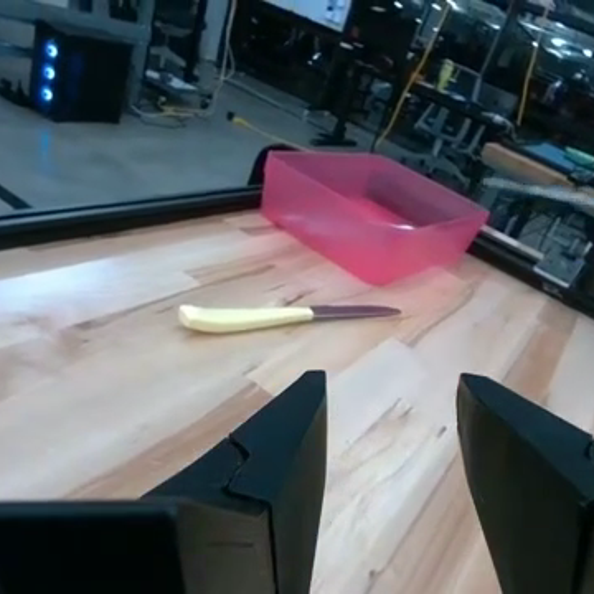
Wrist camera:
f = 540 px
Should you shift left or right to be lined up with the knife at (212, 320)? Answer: left
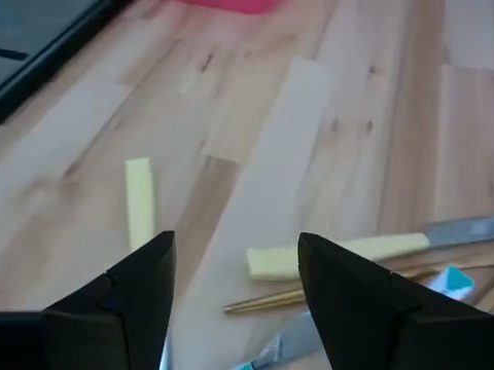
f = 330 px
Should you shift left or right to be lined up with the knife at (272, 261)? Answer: right
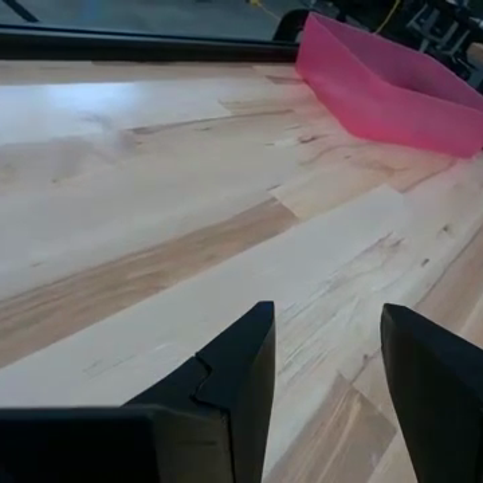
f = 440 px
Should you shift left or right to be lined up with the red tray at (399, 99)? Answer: right
